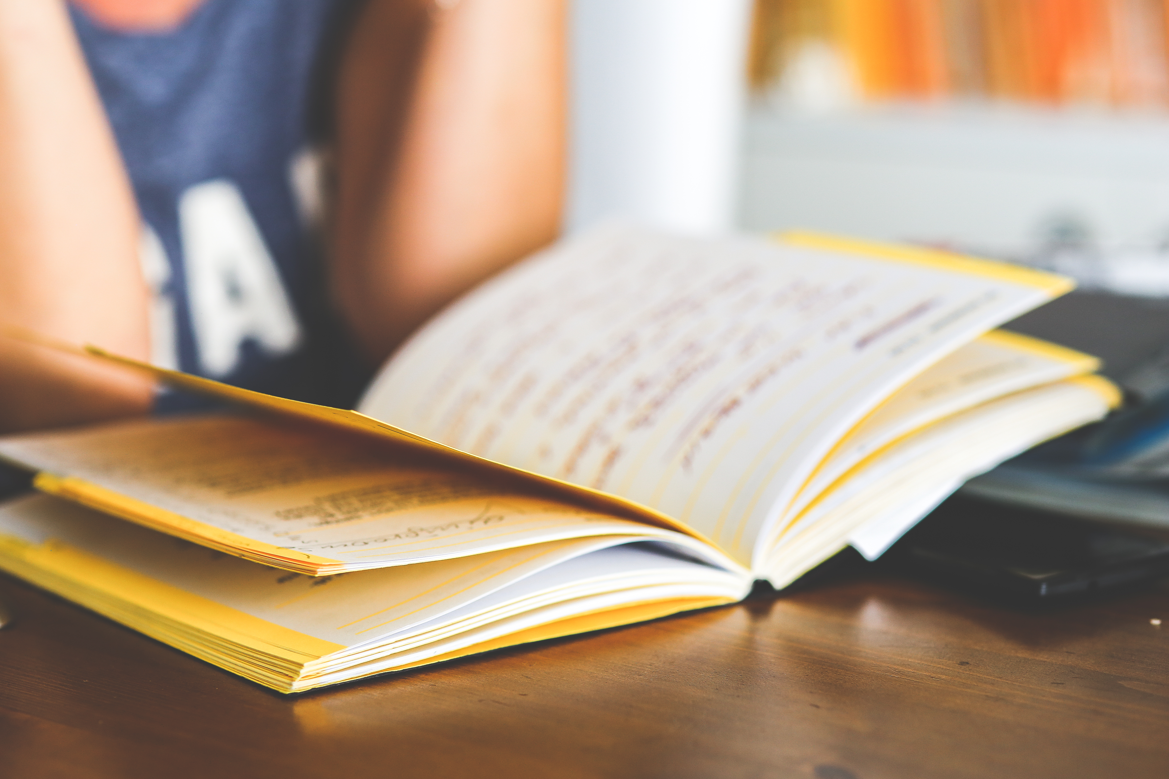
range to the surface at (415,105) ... 48.2 cm
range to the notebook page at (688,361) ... 37.1 cm
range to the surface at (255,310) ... 49.9 cm
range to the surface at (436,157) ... 48.5 cm
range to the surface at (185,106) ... 47.9 cm
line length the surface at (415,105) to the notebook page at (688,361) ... 15.7 cm
